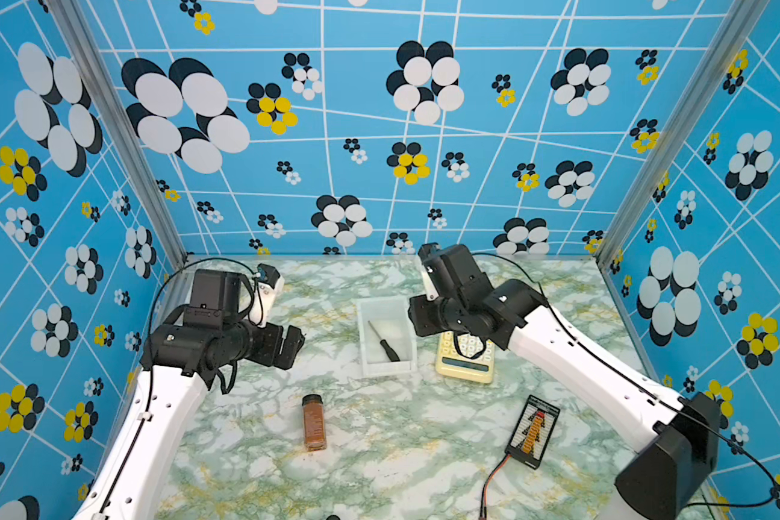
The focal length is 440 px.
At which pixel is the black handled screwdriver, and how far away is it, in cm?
(391, 353), 101.8 cm
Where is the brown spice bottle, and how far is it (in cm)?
(314, 410), 91.0 cm
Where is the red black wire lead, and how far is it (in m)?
(483, 517), 0.809 m
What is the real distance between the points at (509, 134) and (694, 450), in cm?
73.6
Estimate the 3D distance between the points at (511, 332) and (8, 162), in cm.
78.0
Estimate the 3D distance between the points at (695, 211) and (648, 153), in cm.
18.0
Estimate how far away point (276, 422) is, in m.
0.926
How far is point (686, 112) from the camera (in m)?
0.905
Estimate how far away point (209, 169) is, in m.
1.058
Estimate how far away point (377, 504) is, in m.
0.827
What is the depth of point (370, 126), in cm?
97.7
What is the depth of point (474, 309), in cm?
57.7
